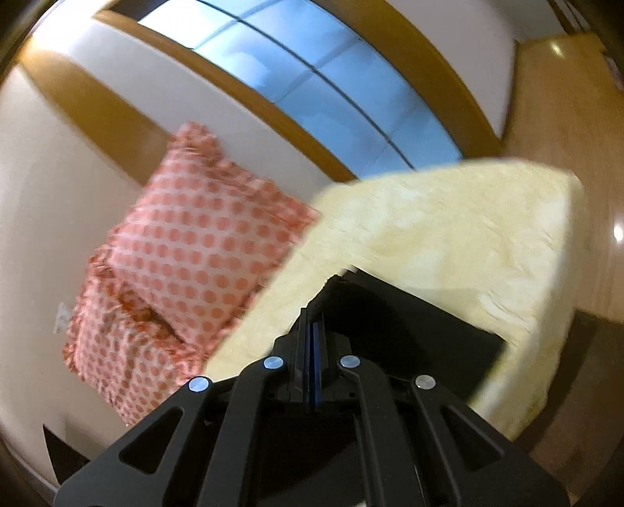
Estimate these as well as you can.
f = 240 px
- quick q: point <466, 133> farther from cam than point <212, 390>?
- yes
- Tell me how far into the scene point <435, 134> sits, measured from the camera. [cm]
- approximately 121.1 centimetres
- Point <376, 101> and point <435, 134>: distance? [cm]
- approximately 45.8 centimetres
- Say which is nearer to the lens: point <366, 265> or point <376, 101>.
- point <366, 265>
